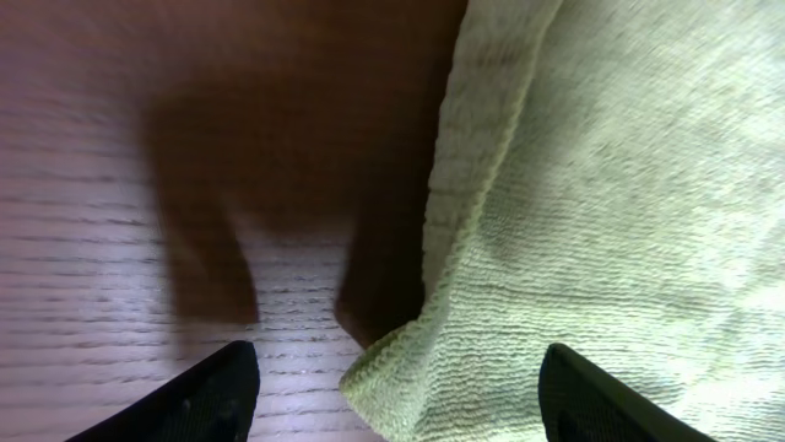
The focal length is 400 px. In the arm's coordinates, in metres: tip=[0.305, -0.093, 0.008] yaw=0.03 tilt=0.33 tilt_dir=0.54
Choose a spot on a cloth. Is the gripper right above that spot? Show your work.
Cloth: at (604, 246)
Spot straight below the gripper: (391, 363)
Gap right in the image ≈ 0.075 m
Gap up in the image ≈ 0.017 m
Image right, in the arm's axes = (cos(yaw), sin(yaw)) = (cos(0.03), sin(0.03)) = (1.000, 0.030)
Image up, in the arm's axes = (-sin(yaw), cos(yaw)) = (-0.030, 1.000)
Move = gap right · image right + gap up · image up = 0.075 · (1.000, 0.030) + 0.017 · (-0.030, 1.000) = (0.074, 0.019) m
Target = tip + move = (0.305, -0.093) + (0.074, 0.019) = (0.379, -0.074) m
Distance to move = √(0.074² + 0.019²) = 0.076 m
Lined up (within 0.02 m)? 0.076 ≥ 0.02, so no
